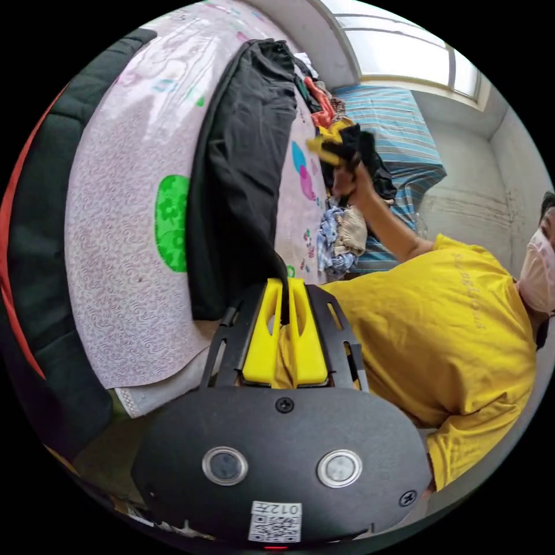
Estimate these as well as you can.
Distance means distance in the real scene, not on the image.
straight-line distance the spot at pixel x=151, y=255 to the spot at pixel x=311, y=170:
75.6 centimeters
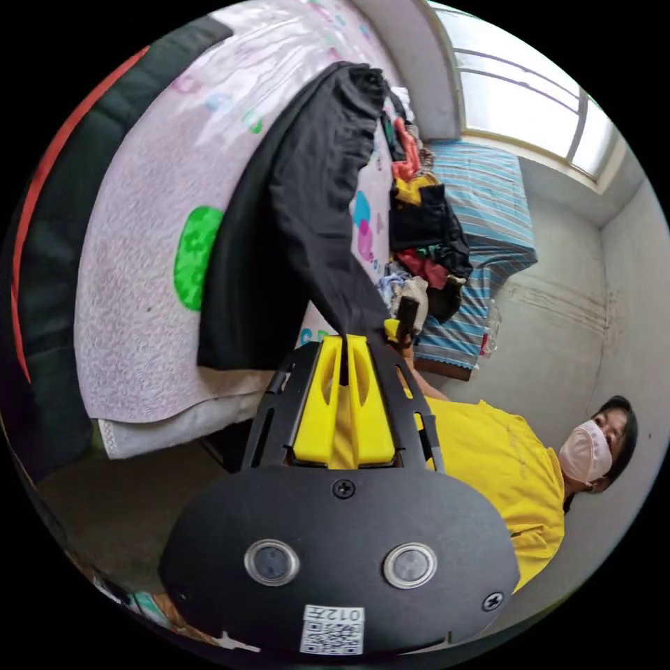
straight-line distance the spot at pixel x=285, y=432 to the spot at pixel x=227, y=418:
27.0 centimeters
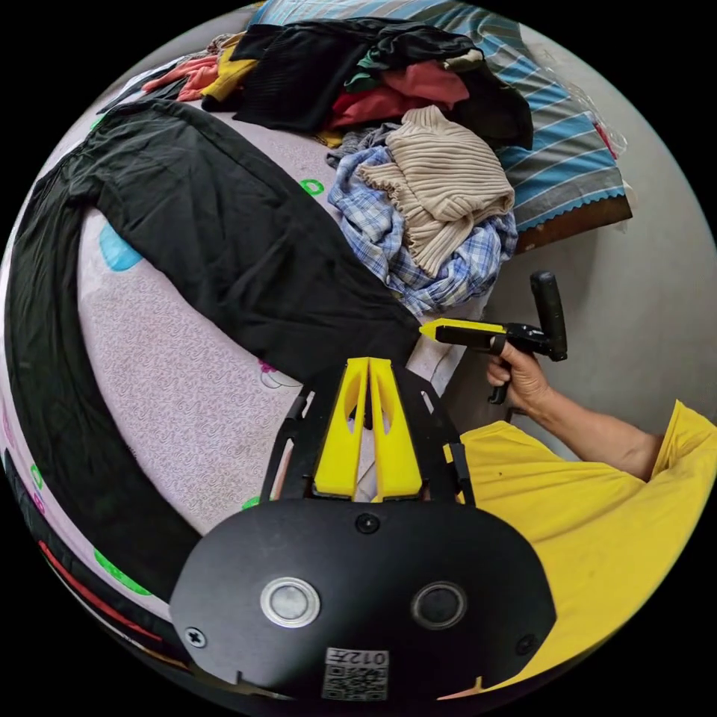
straight-line distance the spot at pixel x=232, y=328 to the spot at pixel x=368, y=311:
20.0 centimeters
